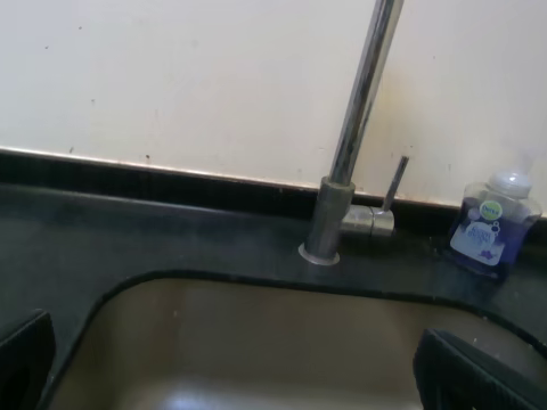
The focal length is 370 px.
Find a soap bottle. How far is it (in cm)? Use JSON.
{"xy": [500, 212], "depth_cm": 42.9}
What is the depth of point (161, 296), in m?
0.38
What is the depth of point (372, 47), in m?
0.34
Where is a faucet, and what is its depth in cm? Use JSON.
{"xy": [339, 216], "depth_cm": 41.1}
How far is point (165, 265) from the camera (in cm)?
39.1
